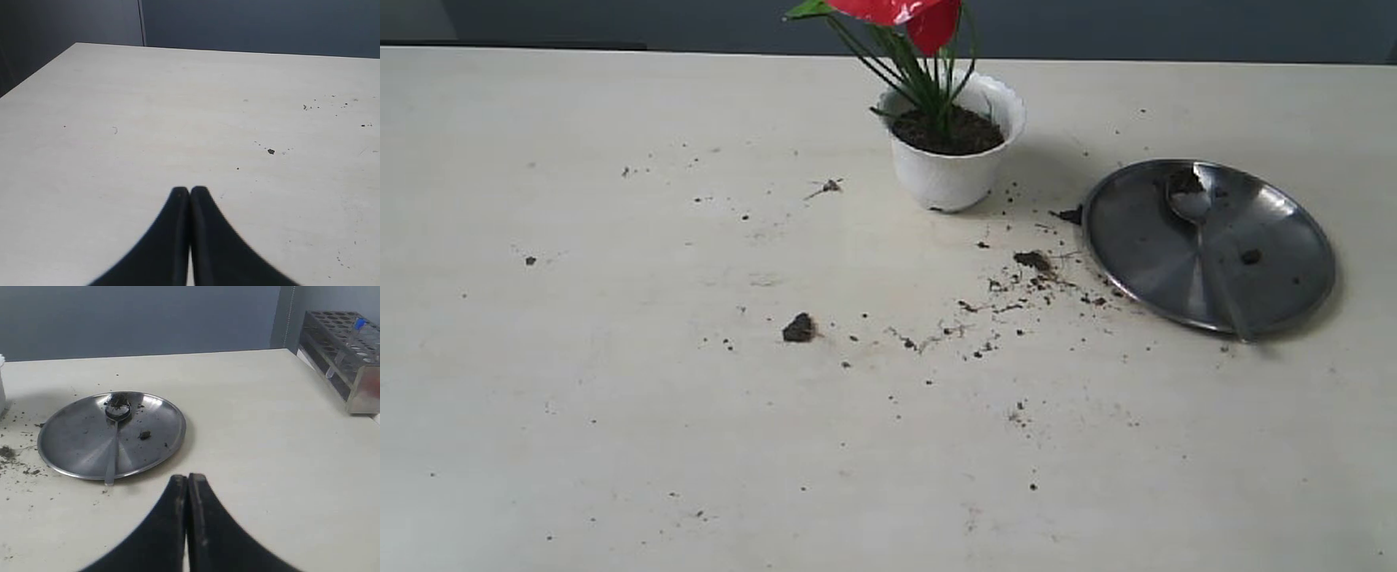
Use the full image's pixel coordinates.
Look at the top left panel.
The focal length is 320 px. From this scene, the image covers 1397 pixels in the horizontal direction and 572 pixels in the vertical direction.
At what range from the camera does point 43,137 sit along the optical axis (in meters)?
0.429

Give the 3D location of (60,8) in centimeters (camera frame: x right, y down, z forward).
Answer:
(-42.5, -43.9, 103.5)

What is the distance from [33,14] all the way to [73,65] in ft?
2.065

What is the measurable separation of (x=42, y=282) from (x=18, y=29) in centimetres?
113.1

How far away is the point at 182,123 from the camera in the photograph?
455 mm

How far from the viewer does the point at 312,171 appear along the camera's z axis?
0.376 metres

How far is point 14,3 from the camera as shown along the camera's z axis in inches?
42.54

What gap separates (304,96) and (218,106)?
141 millimetres

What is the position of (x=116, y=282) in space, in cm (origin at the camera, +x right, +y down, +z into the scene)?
(-1.4, 2.7, 6.4)

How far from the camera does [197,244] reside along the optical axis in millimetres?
84

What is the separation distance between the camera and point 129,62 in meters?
0.627

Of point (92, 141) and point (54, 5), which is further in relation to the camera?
point (54, 5)

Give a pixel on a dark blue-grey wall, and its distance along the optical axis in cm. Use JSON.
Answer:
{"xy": [272, 16], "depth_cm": 84.8}

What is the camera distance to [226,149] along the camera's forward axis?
40.8cm

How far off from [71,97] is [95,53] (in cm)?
18.9

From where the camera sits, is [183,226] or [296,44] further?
[296,44]

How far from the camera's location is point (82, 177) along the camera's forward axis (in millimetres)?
370

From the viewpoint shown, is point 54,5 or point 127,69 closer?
point 127,69
